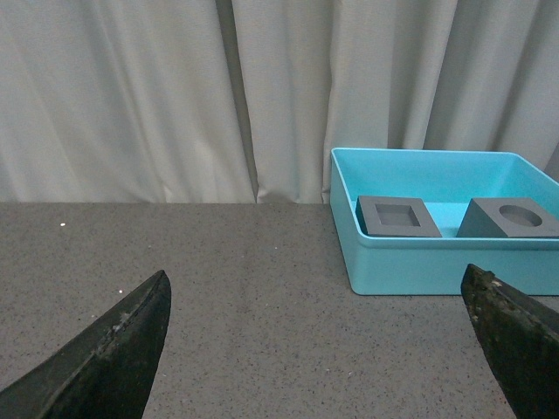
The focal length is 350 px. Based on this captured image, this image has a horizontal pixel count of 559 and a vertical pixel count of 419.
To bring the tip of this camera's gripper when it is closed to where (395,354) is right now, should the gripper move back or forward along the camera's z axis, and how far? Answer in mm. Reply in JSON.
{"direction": "forward", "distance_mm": 280}

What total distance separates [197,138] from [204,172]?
6.1cm

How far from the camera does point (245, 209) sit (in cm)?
61.5

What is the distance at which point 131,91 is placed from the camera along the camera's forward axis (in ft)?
1.705

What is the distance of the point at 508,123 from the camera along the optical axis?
613 millimetres

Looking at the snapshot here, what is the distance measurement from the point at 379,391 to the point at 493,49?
49.9 cm

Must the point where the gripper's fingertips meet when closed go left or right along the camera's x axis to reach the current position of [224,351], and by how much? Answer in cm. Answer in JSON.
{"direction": "left", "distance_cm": 7.0}

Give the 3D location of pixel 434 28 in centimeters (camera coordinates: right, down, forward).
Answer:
(21.5, -25.8, 47.7)

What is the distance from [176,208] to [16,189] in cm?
28.1

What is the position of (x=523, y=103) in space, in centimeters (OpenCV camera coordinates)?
(41.3, -18.8, 58.3)

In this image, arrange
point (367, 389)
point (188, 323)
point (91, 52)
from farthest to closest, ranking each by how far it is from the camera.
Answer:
point (91, 52), point (188, 323), point (367, 389)

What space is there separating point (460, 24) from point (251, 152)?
36.5 cm

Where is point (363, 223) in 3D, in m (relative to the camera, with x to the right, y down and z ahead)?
(0.108, 0.012, 0.446)

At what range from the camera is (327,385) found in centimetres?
35.1

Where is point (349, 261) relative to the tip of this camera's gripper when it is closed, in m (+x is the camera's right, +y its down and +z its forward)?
(0.082, 0.043, 0.354)

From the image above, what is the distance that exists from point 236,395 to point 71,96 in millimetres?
469

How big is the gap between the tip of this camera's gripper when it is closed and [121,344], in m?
0.053

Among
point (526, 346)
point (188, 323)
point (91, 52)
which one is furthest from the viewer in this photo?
point (91, 52)

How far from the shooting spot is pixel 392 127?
580 millimetres

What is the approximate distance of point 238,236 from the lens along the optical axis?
0.552m

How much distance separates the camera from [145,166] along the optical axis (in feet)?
1.950

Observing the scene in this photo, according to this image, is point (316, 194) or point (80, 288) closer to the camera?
point (80, 288)

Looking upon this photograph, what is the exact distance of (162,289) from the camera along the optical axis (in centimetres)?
9.2

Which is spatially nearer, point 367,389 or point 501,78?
point 367,389

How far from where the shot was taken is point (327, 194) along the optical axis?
636mm

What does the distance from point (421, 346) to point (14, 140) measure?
2.167ft

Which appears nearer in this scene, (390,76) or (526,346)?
(526,346)
